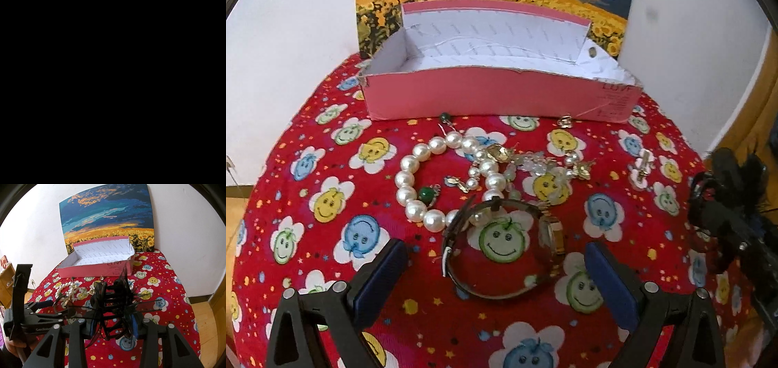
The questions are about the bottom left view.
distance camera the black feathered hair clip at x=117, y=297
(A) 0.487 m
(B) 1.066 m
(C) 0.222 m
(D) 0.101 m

D

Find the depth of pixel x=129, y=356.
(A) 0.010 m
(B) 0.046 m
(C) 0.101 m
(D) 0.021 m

C

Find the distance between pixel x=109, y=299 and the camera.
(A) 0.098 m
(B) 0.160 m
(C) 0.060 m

A

